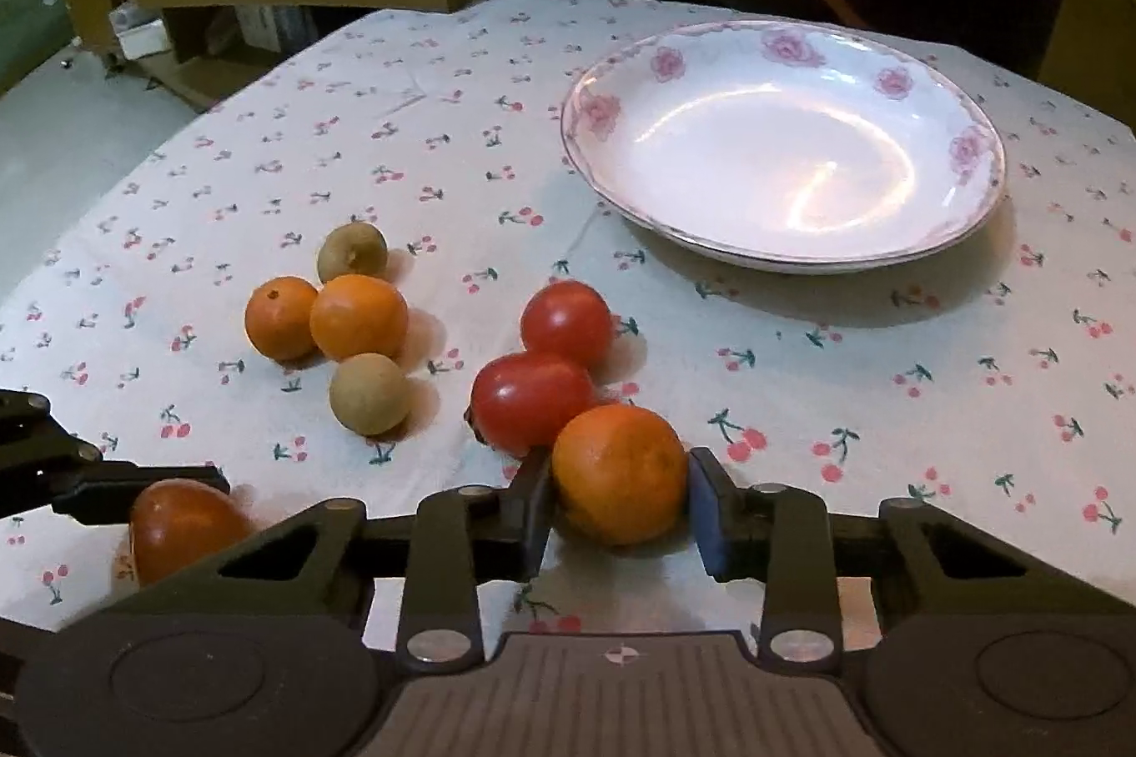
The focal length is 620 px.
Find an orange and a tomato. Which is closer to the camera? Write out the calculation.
Orange: pixel (618, 458), depth: about 13.1 cm
Tomato: pixel (525, 395), depth: about 15.9 cm
Comparison: 13.1 < 15.9
Answer: orange
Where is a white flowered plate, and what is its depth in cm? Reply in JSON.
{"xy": [785, 147], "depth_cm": 26.1}
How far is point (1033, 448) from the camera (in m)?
0.161
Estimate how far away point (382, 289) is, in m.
0.190
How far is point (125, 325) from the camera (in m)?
0.212
